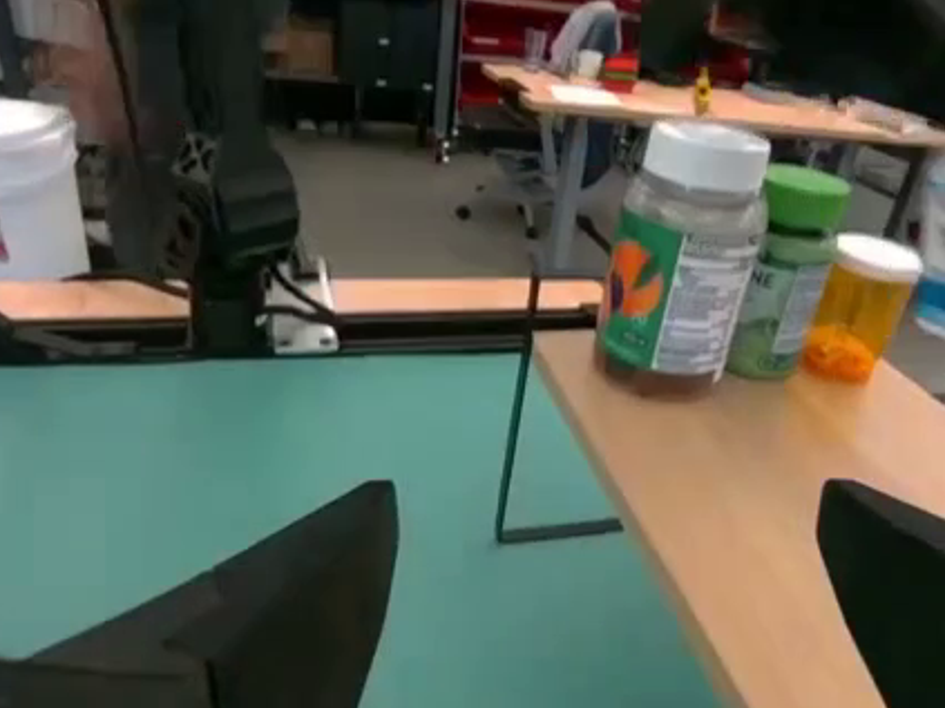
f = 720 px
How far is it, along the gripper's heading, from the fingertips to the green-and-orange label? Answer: I'd say 19.8 cm.
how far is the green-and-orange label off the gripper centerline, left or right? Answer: Something like 4.7 cm right.
